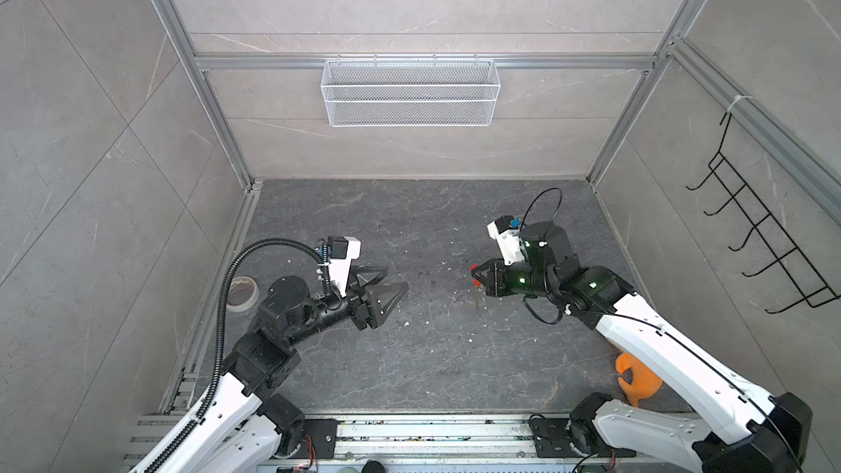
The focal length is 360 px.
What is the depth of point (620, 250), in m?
1.113
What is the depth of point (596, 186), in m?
1.270
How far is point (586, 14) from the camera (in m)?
0.863
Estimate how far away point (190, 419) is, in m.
0.457
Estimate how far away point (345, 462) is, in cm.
72.8
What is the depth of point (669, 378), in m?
0.459
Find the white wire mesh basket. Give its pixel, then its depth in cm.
(456, 97), 89.7 cm
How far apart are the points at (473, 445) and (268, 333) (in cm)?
50.0
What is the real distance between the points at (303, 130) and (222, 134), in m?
0.236
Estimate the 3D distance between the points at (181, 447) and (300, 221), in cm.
72.5
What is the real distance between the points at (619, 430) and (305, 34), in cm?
103.2
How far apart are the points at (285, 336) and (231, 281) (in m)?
0.107
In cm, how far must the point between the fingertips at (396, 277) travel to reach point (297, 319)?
19.2
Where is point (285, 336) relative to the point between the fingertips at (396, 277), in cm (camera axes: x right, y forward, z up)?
-15.4, -13.3, -5.8
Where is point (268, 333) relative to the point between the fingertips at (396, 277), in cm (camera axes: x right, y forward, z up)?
-18.7, -10.6, -6.3
